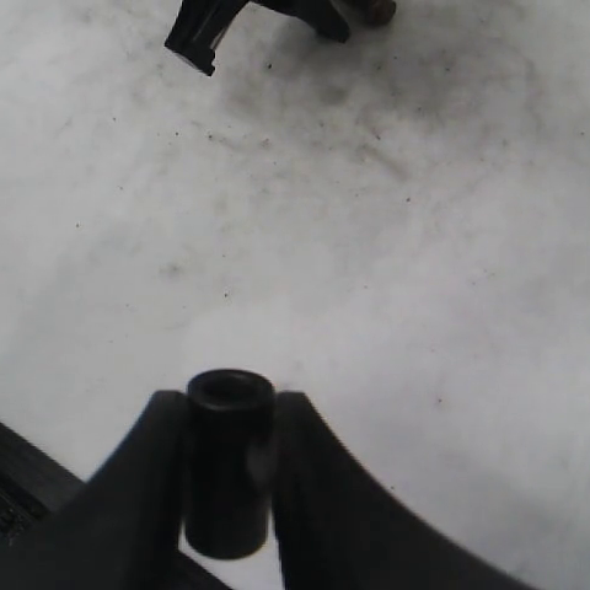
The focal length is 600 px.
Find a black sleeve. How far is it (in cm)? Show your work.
Pixel: (230, 461)
Opposite edges: (231, 369), (231, 559)
Span in the image = 559 - 369 = 190 px
Physical span ≈ 3.5 cm
Distance = focal length × physical span / span in the image = 600 × 3.5 / 190 = 11.1 cm
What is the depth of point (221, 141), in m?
0.349
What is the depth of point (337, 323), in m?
0.313
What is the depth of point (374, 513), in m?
0.076
